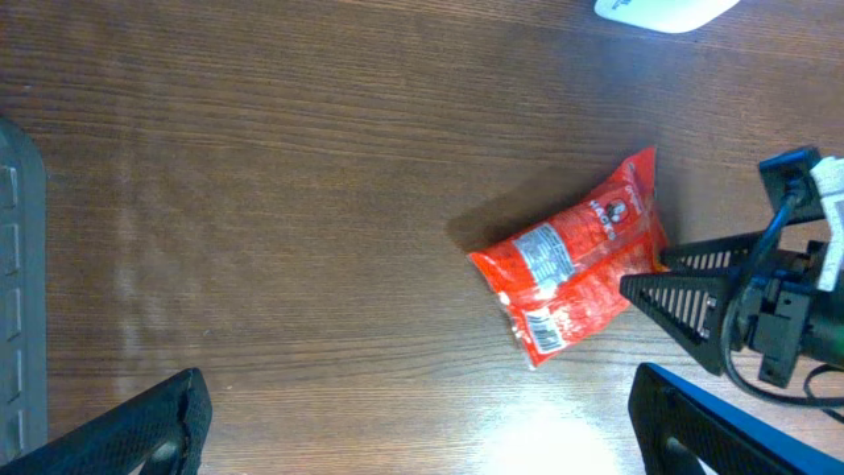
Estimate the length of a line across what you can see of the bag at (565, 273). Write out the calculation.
Physical size ≈ 14.1 cm
Endpoints: (507, 309), (657, 218)
Size in the image = √((657 − 507)² + (309 − 218)²) = 175 px
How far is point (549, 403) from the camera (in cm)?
36.5
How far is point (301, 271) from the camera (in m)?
0.314
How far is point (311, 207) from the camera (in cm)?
31.0
